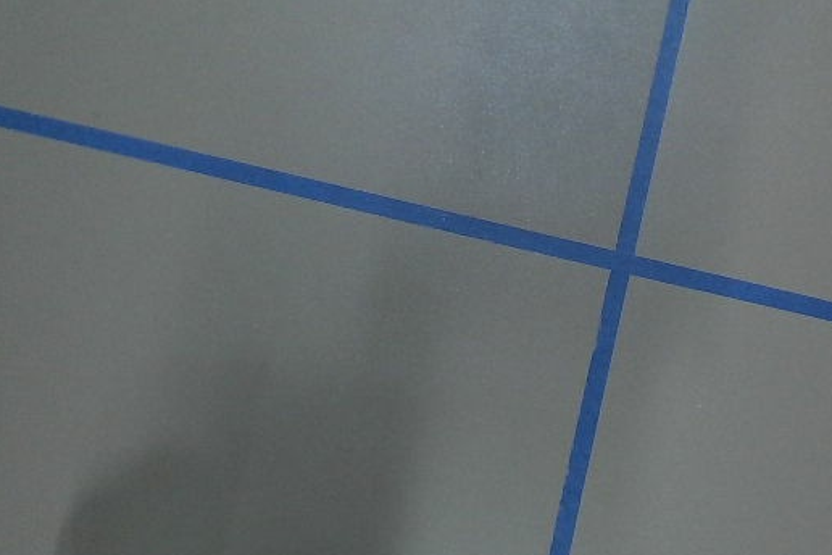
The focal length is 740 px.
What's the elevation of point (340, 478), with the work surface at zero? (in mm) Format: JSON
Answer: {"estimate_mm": 0}
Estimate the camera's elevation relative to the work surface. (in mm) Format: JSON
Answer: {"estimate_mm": 369}
